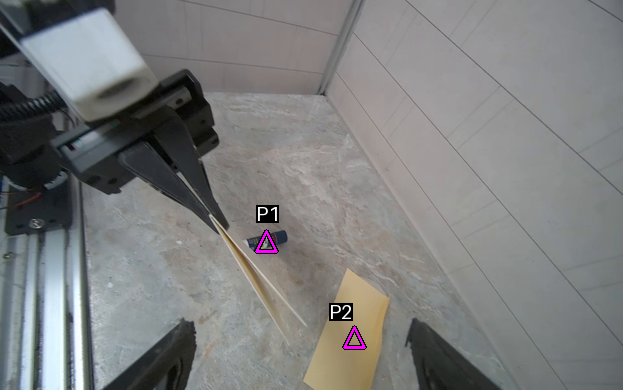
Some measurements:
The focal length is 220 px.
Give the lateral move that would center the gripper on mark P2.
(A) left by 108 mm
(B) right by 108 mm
(B) right by 108 mm
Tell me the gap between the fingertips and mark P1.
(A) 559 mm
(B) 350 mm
(B) 350 mm
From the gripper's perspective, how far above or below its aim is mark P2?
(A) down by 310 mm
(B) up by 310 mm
(A) down by 310 mm
